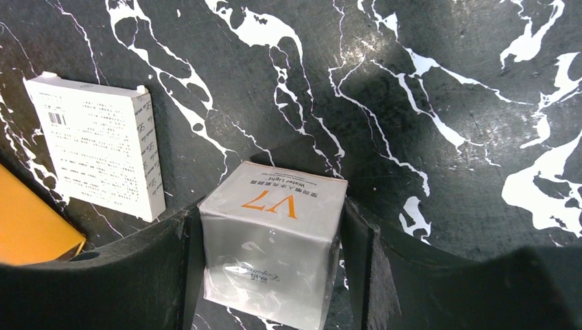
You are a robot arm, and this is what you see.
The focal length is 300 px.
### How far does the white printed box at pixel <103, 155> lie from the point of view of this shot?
~17.8 cm

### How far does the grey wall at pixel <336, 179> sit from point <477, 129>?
I can't tell, because I don't see any grey wall.

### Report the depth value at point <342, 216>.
~13.2 cm

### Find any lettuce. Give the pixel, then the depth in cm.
I don't see any lettuce in this image.

